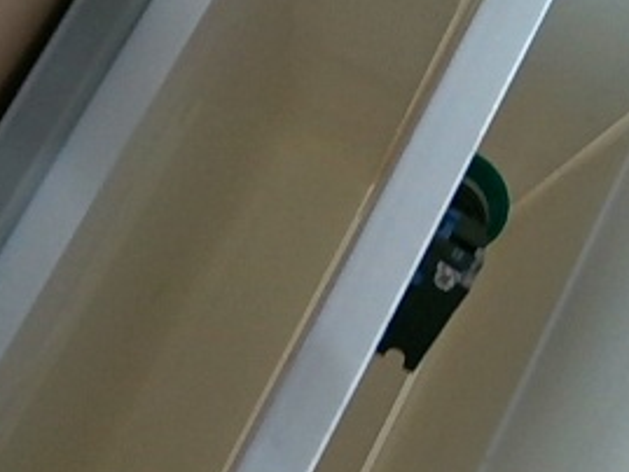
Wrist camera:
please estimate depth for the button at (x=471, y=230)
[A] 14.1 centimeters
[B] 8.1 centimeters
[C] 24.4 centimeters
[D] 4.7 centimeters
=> C
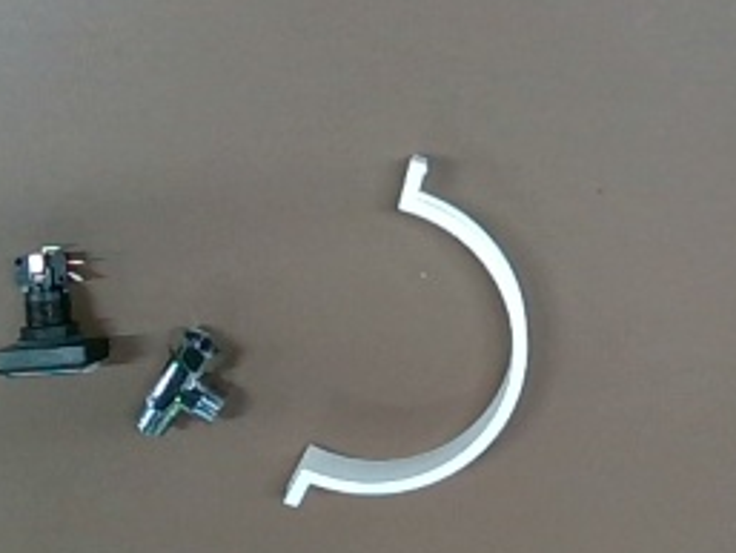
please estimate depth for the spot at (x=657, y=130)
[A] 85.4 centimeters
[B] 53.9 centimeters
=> B
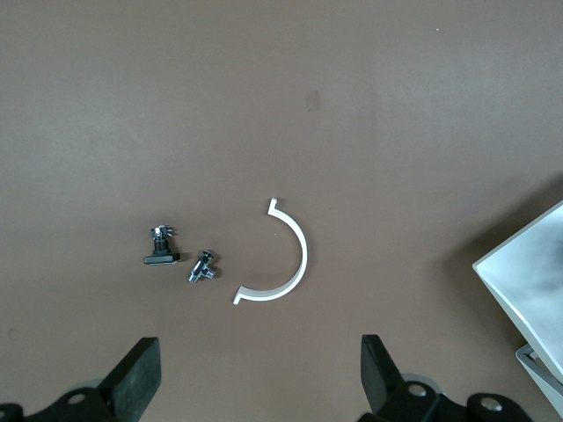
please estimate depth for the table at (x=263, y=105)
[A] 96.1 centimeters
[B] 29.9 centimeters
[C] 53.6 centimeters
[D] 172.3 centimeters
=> C
